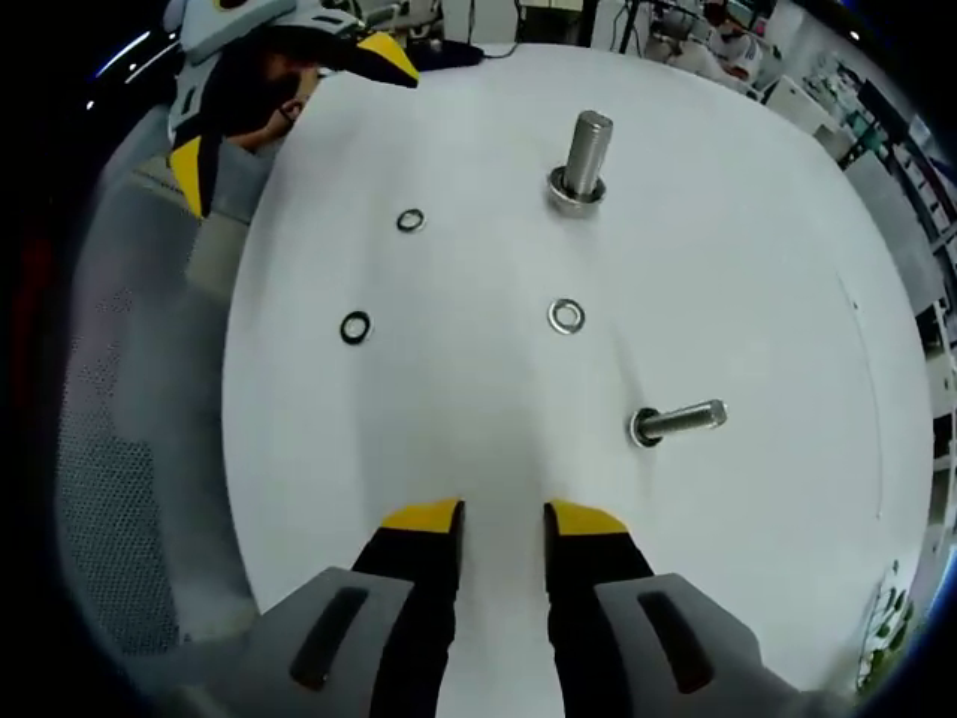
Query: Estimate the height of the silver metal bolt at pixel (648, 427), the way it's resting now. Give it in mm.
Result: Its top is 59 millimetres up.
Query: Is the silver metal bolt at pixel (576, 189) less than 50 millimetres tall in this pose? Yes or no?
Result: No
